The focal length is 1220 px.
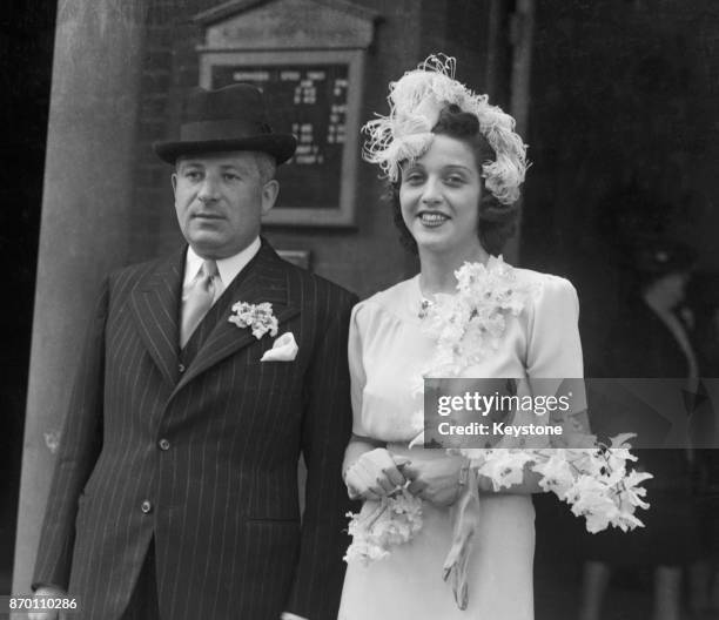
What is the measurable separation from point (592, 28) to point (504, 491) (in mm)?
2119

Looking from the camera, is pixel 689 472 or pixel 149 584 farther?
pixel 689 472

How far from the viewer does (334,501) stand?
139 inches

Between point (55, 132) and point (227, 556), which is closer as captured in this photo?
point (227, 556)

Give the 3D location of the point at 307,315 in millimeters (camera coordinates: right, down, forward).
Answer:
(-156, 16, 3621)

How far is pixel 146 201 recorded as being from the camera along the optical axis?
5.06 metres

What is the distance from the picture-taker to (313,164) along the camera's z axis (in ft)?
16.1

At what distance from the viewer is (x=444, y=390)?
10.8 ft

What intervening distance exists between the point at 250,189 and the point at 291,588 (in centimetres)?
119

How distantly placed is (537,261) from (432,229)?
4.36ft

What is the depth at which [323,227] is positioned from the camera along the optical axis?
16.0ft

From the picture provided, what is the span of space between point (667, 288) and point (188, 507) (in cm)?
203

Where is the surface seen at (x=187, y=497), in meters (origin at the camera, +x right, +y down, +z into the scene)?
(-0.48, 0.52, 3.40)

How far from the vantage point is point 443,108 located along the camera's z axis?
136 inches

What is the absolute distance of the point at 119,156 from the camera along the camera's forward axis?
512cm

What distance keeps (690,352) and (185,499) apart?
2027 millimetres

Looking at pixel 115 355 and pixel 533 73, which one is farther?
pixel 533 73

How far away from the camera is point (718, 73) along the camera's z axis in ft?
14.6

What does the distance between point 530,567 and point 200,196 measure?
1.44 m

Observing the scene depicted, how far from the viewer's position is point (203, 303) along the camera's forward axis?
3.63 meters

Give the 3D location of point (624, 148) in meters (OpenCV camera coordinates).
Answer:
(0.99, -0.60, 4.54)
